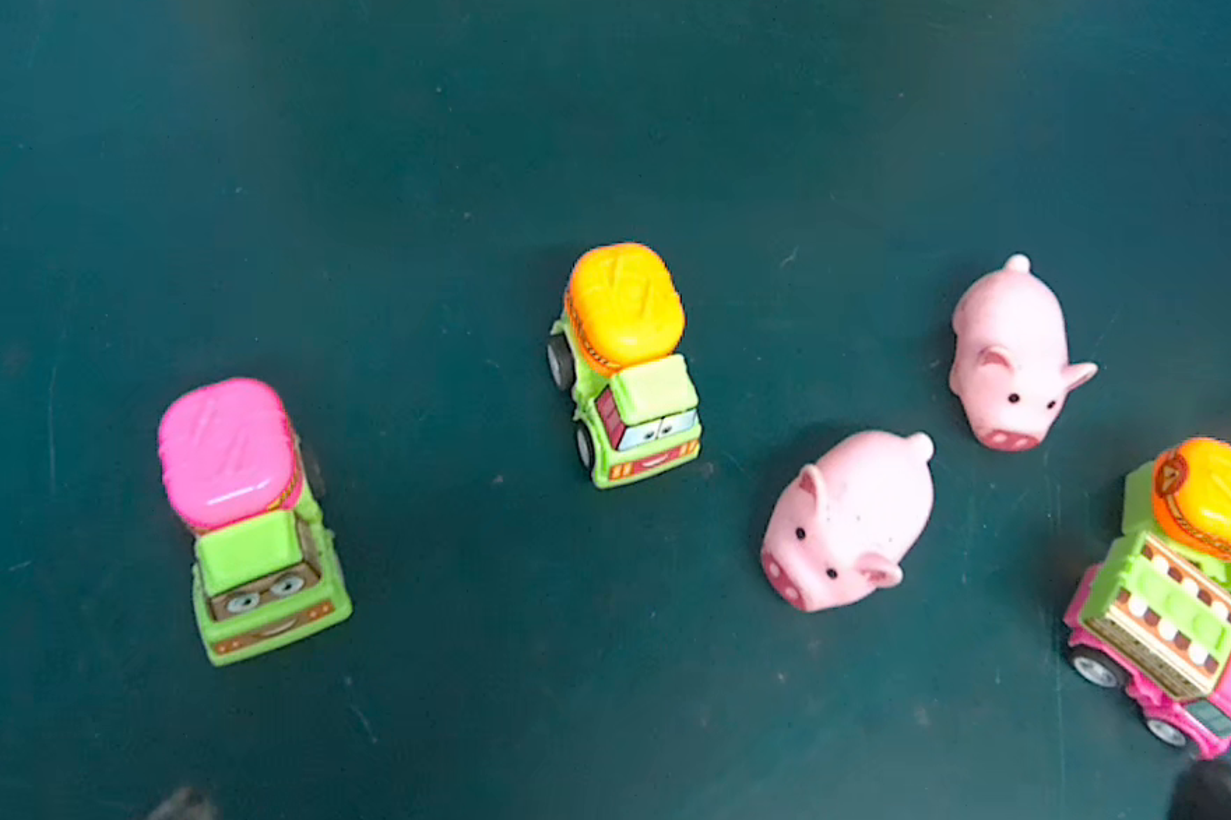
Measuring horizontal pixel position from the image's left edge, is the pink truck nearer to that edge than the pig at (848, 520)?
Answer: No
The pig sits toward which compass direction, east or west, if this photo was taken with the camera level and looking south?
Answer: West
